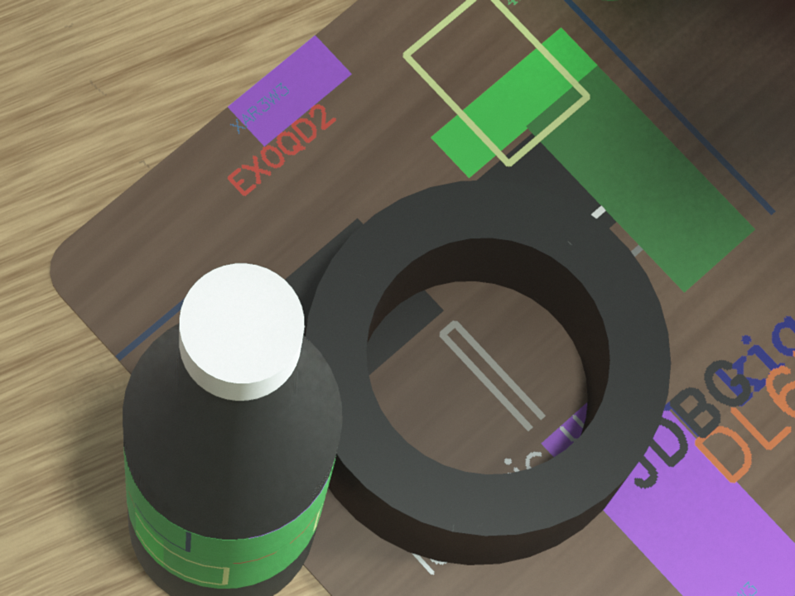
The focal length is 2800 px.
Of pixel (x=553, y=279) and the bottle at (x=229, y=439), which sits deeper in the scene?
pixel (x=553, y=279)
Looking at this photo, what's the depth of pixel (x=450, y=527) (centimetres)? No need to be exact. Digits only.
85
How far apart are pixel (x=553, y=279) and pixel (x=161, y=547) in real space, point to point (centimetres)? No need to be exact. Digits only.
16
Can you tell if pixel (x=447, y=438) is more than 70 cm away from the camera? Answer yes or no.
Yes.
